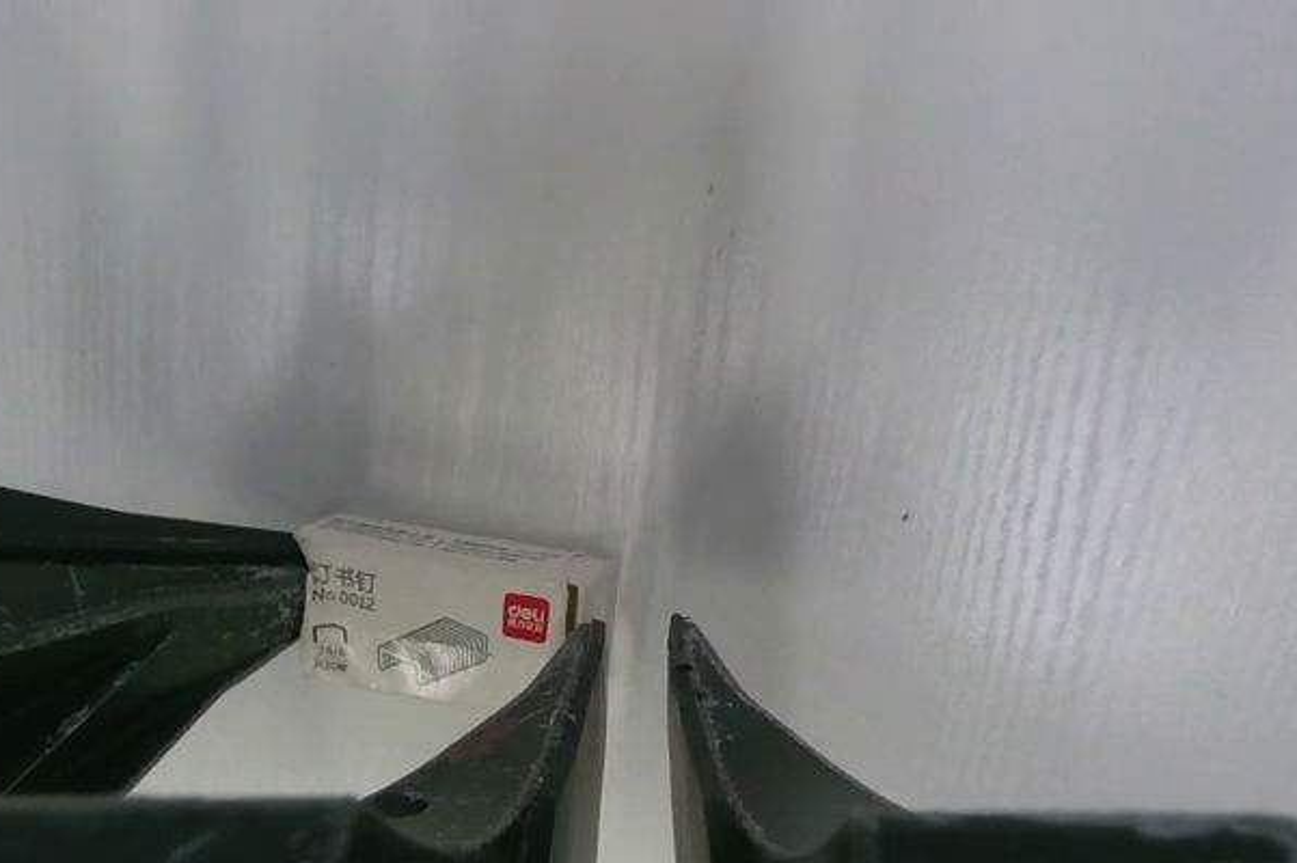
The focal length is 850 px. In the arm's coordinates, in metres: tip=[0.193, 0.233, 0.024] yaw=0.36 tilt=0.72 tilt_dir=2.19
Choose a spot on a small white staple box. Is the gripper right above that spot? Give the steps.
Small white staple box: at (426, 613)
Where the gripper would land: (656, 614)
Error right in the picture ≈ -0.039 m
Error up in the picture ≈ 0.003 m
Picture right, in the arm's axes = (cos(yaw), sin(yaw)) = (cos(0.36), sin(0.36)) = (0.936, 0.352)
Picture up, in the arm's axes = (-sin(yaw), cos(yaw)) = (-0.352, 0.936)
Move = error right × picture right + error up × picture up = -0.039 × (0.936, 0.352) + 0.003 × (-0.352, 0.936) = (-0.038, -0.011) m
Target = tip + move = (0.193, 0.233) + (-0.038, -0.011) = (0.155, 0.222) m
Distance to move = √((-0.038)² + (-0.011)²) = 0.040 m
Lined up (within 0.02 m)? 0.040 ≥ 0.02, so no
